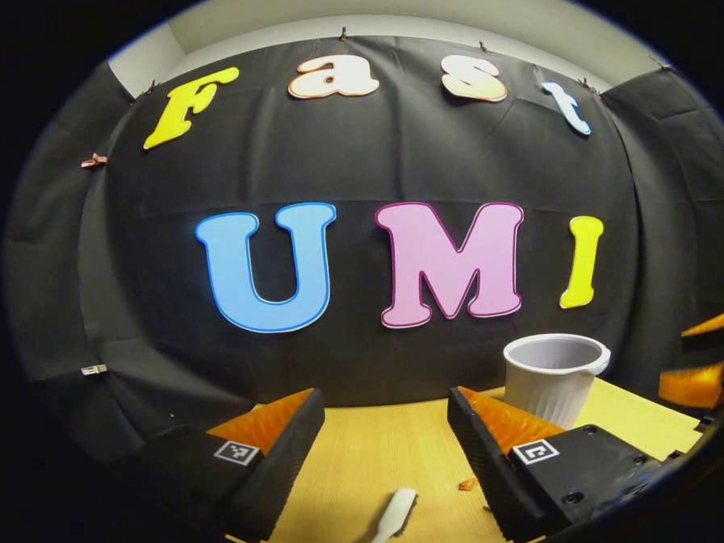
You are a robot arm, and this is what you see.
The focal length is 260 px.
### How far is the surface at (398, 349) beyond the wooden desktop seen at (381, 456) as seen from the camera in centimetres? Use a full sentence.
Compared with the wooden desktop seen at (381, 456), the surface at (398, 349) is farther from the lens by 16.9 centimetres.

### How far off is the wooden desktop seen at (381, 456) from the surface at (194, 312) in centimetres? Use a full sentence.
distance from the surface at (194, 312) to the wooden desktop seen at (381, 456) is roughly 63.0 centimetres

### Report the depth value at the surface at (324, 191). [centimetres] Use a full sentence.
The depth of the surface at (324, 191) is 56.9 centimetres.

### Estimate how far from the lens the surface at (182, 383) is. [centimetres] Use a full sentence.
The range from the camera to the surface at (182, 383) is 61.7 centimetres.

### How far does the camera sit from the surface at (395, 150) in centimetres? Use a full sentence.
Judging by eye, the surface at (395, 150) is 56.0 centimetres from the camera.

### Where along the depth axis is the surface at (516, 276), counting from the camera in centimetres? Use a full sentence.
Measured from the camera, the surface at (516, 276) is 58.4 centimetres away.

